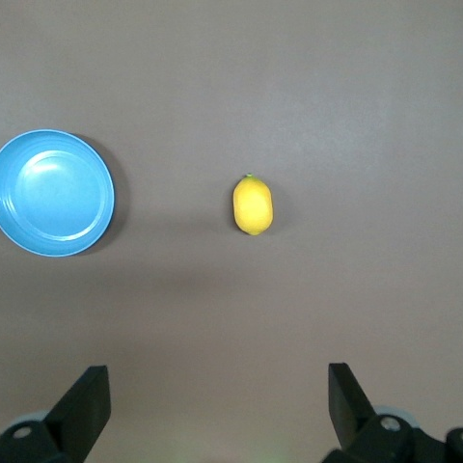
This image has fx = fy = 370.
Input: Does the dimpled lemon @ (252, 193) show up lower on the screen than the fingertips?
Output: No.
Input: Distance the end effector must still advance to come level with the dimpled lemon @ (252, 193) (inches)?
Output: About 15.1 inches.
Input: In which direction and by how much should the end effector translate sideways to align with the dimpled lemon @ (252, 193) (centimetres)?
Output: 2.5 centimetres to the right.
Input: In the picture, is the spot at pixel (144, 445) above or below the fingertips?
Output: Below.
